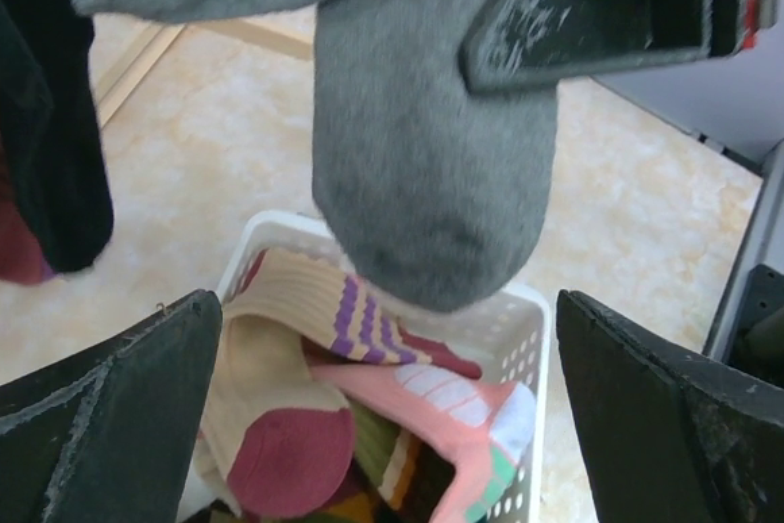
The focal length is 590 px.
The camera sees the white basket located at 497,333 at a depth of 17 inches.
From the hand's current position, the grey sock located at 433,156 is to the right.
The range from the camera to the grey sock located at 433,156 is 6 inches.
